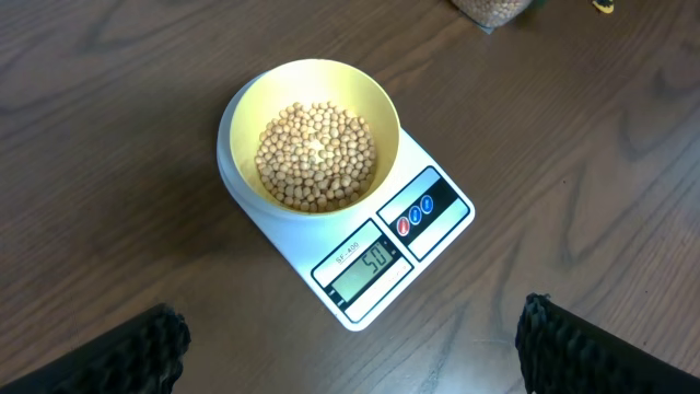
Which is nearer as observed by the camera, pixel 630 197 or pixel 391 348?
pixel 391 348

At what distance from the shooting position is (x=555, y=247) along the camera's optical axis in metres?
0.327

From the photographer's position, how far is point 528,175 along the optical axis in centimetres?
34.6

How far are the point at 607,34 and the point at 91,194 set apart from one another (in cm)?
56.6

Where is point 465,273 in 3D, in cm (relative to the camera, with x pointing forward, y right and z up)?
(31.3, 9.9, -6.6)

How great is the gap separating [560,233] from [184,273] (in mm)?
338

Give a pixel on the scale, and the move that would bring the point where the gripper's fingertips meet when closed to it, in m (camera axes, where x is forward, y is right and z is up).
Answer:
[421,208], offset (0.211, 0.060, 0.025)

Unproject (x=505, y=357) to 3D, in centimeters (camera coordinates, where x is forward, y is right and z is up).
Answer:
(29.5, 12.8, -13.3)

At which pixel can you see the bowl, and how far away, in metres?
(312, 79), 0.280 metres

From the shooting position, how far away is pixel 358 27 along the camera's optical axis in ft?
1.252

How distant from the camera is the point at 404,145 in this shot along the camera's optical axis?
31.8cm

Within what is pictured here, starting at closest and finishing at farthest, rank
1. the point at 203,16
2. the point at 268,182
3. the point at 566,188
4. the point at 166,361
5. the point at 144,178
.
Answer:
1. the point at 166,361
2. the point at 268,182
3. the point at 144,178
4. the point at 566,188
5. the point at 203,16

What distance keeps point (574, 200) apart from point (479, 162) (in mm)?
99

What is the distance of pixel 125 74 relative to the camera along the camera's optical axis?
0.344m

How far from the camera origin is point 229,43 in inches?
14.31

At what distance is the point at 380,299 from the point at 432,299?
0.050 m

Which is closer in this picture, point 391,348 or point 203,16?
point 391,348

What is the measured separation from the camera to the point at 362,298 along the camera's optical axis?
28.3 cm

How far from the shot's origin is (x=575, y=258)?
1.067 feet
